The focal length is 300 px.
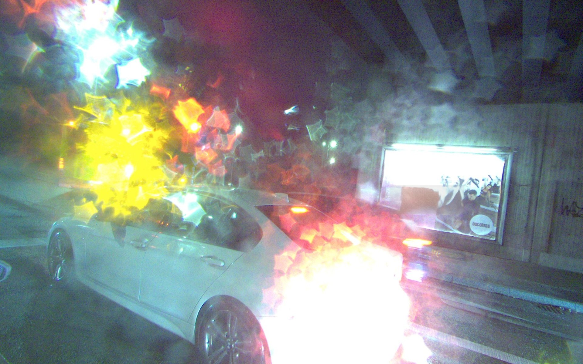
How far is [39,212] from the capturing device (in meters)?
7.92

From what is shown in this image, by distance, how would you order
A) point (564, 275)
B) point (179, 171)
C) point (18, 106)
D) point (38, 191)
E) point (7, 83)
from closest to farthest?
point (564, 275)
point (38, 191)
point (179, 171)
point (18, 106)
point (7, 83)

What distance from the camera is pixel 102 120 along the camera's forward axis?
81.9 feet

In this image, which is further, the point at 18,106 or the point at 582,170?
the point at 18,106

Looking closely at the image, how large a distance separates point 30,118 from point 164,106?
23530 millimetres

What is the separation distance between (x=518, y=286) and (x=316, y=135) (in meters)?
32.6

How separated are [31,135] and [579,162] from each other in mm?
67492

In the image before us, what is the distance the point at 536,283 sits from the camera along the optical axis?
664 centimetres

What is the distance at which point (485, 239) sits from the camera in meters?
9.15

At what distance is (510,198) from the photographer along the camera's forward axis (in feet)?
29.6

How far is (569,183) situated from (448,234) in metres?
3.41

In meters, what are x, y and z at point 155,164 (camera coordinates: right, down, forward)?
(-9.93, -1.78, 21.73)

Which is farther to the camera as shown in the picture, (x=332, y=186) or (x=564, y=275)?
(x=332, y=186)

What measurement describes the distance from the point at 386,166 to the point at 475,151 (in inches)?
109

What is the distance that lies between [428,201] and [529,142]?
3.23 metres

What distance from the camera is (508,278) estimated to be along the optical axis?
666 cm

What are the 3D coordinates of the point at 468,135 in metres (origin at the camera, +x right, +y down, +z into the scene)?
(5.66, -1.69, 9.68)

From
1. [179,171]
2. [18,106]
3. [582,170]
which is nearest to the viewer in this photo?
[582,170]

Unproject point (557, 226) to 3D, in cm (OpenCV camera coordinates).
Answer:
(749, 98, 848)

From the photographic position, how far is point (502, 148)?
8.64 metres

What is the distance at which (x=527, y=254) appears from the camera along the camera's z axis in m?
8.82

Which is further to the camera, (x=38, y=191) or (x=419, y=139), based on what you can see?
(x=38, y=191)

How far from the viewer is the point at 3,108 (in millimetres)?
52028
